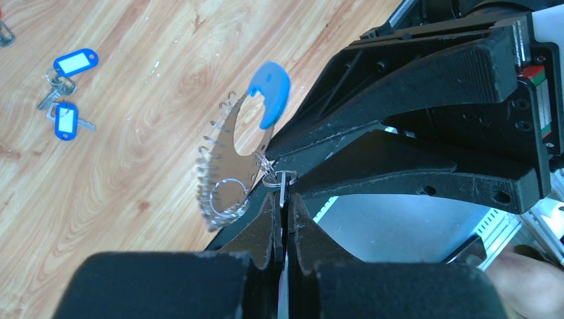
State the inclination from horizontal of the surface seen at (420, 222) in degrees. 0
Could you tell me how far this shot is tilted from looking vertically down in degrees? 22
